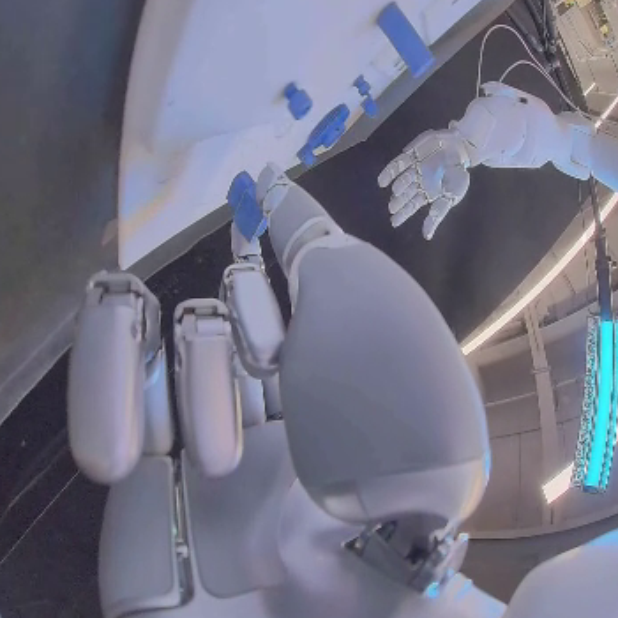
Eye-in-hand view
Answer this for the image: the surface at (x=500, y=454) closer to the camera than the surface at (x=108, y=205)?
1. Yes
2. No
2
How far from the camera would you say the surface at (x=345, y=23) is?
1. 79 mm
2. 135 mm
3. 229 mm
1
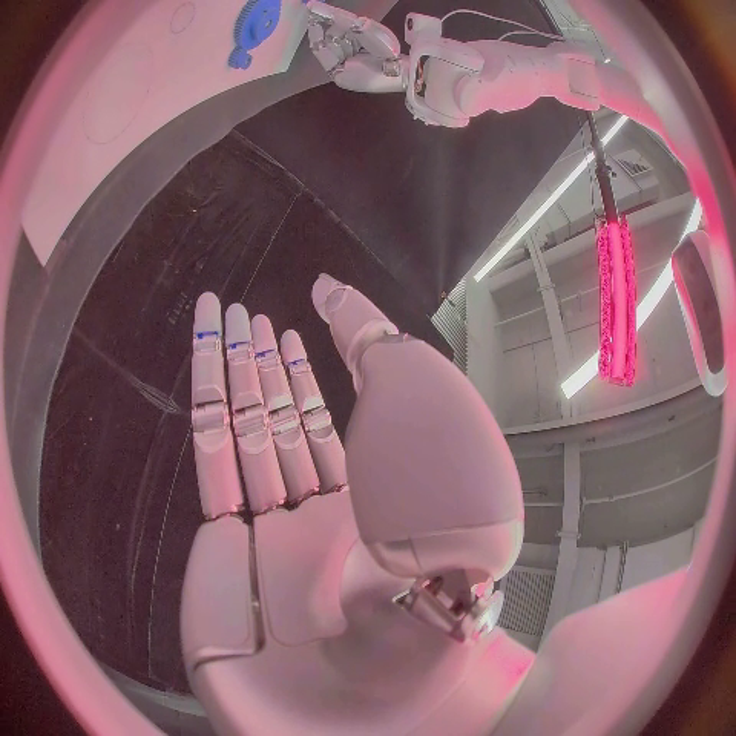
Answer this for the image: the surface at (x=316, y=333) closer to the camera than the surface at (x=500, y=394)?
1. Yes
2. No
1
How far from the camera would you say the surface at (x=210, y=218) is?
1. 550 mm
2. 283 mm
1
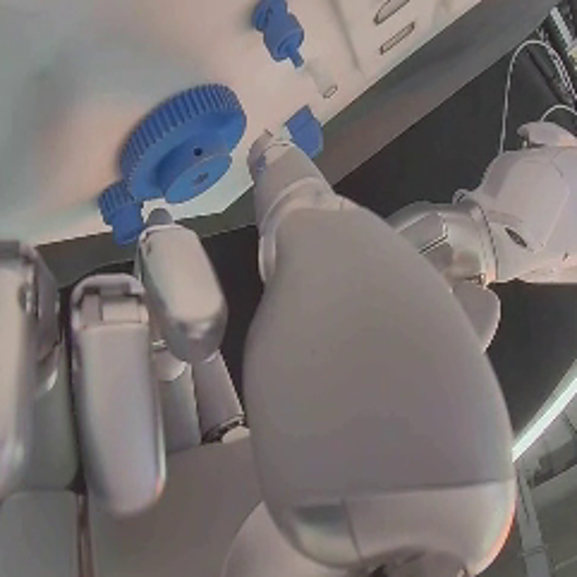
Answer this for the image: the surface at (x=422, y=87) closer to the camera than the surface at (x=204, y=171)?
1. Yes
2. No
2
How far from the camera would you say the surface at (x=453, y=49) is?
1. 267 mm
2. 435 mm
1
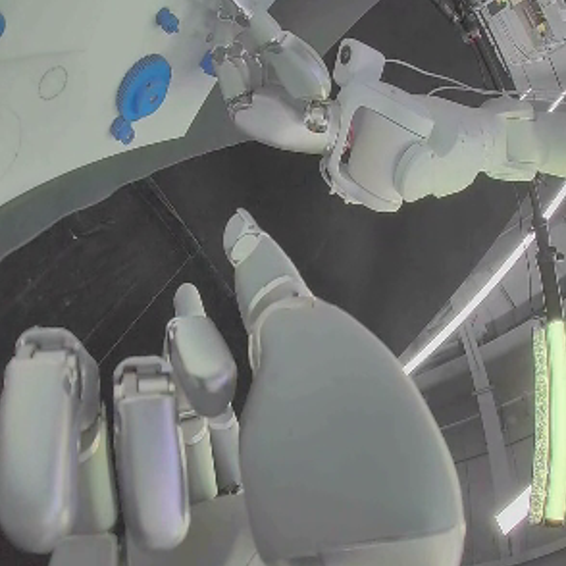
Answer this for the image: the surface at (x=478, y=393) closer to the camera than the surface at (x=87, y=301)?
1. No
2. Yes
1
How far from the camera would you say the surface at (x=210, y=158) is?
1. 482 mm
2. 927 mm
2
